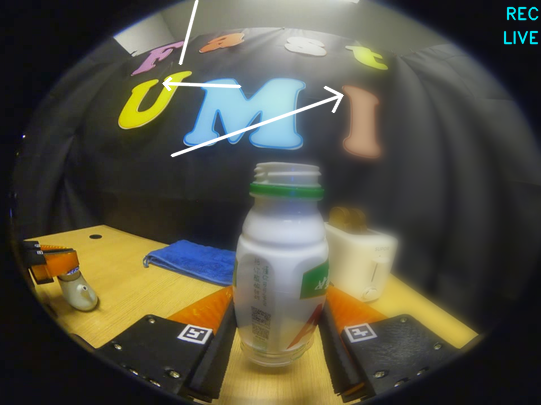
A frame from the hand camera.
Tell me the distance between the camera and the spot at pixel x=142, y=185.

roughly 48.2 cm

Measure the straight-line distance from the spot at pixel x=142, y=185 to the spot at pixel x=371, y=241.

roughly 64.6 cm

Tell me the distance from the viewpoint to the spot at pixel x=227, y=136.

roughly 45.3 cm

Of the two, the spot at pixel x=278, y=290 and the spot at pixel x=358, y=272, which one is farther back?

the spot at pixel x=358, y=272

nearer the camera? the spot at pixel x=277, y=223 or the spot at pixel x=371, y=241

the spot at pixel x=277, y=223

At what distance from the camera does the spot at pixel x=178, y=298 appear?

roughly 25.4 cm

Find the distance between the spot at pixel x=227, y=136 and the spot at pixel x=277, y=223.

roughly 45.0 cm

